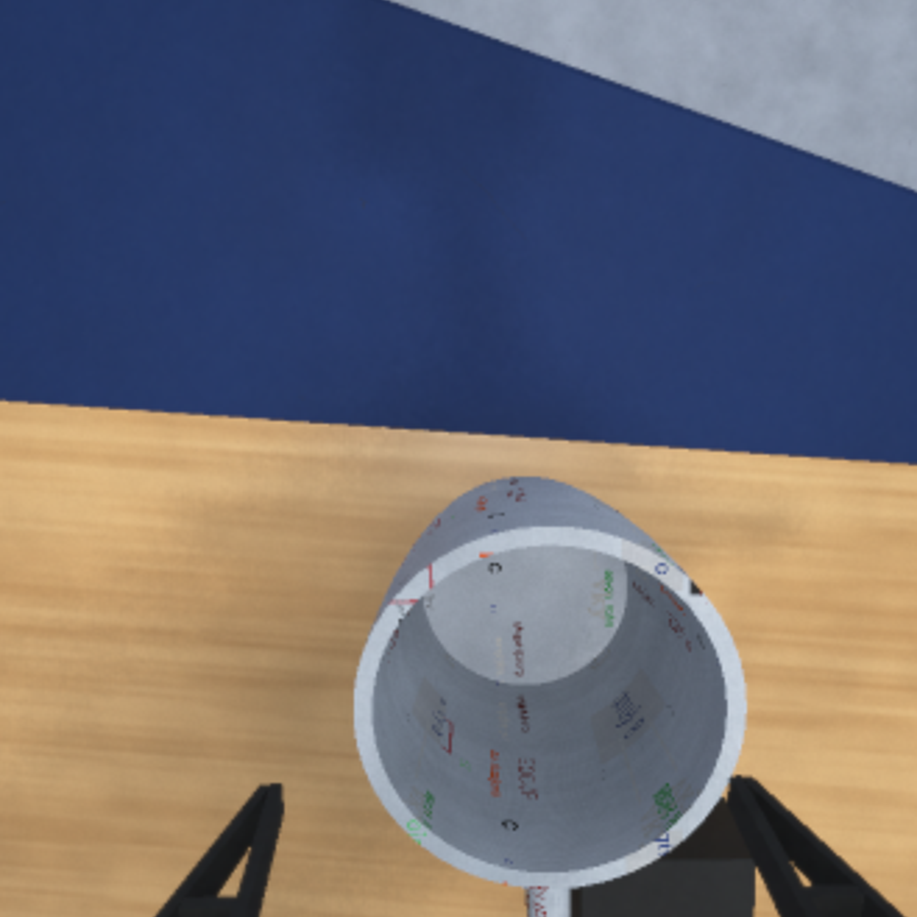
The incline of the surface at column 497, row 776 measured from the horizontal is 86 deg.
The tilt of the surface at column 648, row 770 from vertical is 2 deg.
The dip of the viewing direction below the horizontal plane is 80 deg.
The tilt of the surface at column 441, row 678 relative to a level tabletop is 83 deg.
